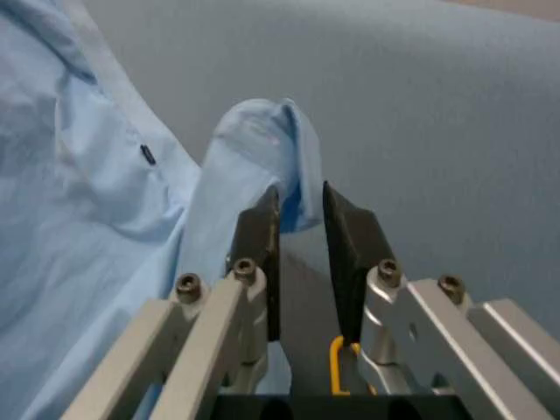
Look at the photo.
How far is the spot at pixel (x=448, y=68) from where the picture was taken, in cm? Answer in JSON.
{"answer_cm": 38.2}
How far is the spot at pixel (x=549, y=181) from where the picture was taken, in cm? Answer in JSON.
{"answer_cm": 34.6}
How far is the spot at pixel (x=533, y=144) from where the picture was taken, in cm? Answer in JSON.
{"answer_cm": 34.7}
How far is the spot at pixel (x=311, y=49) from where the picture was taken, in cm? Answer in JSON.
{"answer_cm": 47.6}
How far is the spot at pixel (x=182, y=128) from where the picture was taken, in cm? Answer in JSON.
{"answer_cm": 69.2}
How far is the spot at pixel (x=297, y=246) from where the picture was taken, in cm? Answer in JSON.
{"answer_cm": 59.4}
